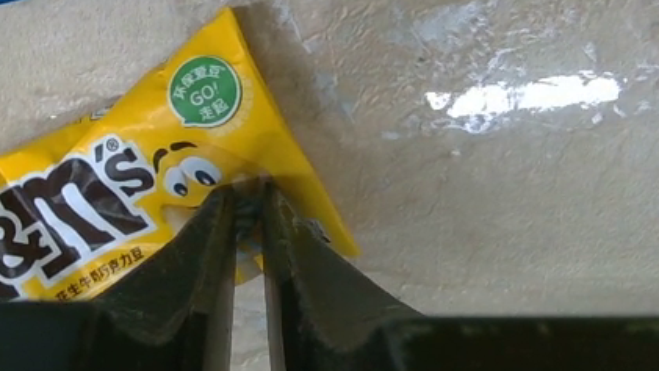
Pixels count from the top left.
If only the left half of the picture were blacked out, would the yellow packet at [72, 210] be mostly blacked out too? Yes
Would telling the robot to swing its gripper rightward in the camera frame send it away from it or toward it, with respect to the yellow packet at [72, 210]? Away from it
